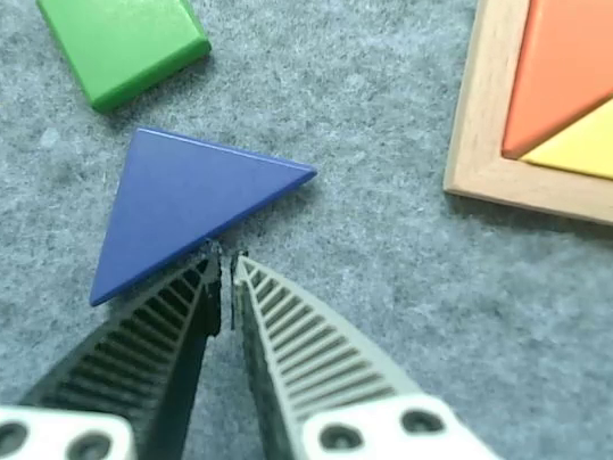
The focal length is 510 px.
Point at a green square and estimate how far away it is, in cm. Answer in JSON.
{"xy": [125, 22], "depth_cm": 13.4}
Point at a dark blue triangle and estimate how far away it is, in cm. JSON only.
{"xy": [187, 204], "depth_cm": 12.7}
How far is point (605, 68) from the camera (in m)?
0.121
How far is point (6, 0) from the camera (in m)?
0.148
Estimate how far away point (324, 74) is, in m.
0.137
